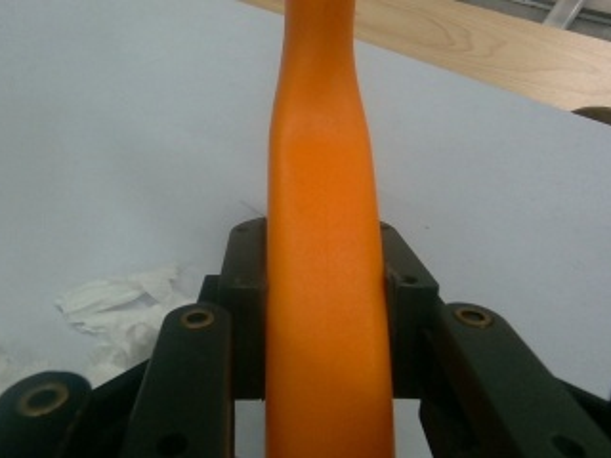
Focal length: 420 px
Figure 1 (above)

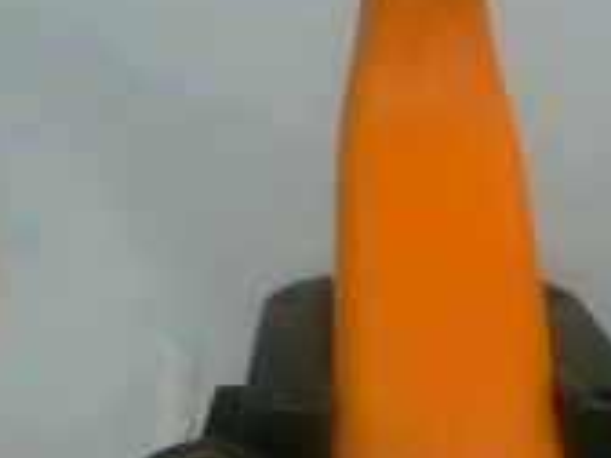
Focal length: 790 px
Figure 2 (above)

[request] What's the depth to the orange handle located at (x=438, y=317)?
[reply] 8 centimeters.
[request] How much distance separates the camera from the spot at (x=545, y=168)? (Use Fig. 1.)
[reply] 20 centimeters.
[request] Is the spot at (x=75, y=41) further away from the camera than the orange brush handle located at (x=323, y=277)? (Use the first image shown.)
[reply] Yes.
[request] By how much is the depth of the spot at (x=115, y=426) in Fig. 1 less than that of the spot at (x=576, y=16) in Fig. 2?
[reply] 15 centimeters.
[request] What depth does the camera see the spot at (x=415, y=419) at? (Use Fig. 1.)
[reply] 14 centimeters.
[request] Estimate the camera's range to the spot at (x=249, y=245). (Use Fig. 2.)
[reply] 18 centimeters.
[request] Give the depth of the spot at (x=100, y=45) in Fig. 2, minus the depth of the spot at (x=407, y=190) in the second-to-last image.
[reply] 4 centimeters.
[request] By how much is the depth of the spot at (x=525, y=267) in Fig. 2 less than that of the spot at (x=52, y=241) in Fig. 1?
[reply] 9 centimeters.
